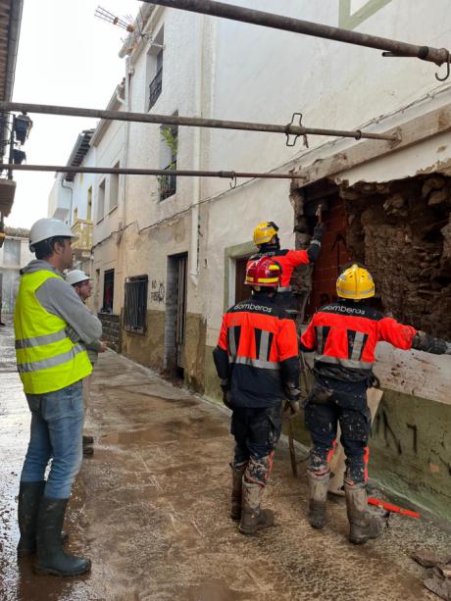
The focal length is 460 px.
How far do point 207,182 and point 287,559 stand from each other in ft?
19.2

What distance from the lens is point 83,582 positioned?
2.38 meters

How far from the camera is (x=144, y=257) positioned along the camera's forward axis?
10445 mm

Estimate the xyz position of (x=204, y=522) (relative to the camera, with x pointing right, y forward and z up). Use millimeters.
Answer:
(-143, 3086, -1499)

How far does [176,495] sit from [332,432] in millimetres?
1323

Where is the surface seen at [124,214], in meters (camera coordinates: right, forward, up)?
(-2.72, 12.22, 2.31)

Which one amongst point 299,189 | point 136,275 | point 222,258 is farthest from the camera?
point 136,275

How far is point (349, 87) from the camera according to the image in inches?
166

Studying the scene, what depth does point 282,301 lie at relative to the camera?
13.1ft

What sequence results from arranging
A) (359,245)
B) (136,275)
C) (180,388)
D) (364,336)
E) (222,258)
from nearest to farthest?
1. (364,336)
2. (359,245)
3. (222,258)
4. (180,388)
5. (136,275)

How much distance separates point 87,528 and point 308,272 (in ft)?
10.4

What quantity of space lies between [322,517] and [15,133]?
26.4 ft

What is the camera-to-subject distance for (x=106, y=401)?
6703mm

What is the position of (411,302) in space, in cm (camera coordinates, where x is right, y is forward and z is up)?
(146, 357, -2)

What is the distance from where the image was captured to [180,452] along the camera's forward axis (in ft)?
14.8

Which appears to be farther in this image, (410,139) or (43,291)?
(410,139)

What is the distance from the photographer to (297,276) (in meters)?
4.92

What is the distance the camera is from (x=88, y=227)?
54.9 ft

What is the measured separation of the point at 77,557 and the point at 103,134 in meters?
15.1

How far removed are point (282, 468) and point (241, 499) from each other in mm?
1093

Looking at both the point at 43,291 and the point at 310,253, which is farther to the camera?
the point at 310,253

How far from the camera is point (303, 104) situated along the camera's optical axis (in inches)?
193
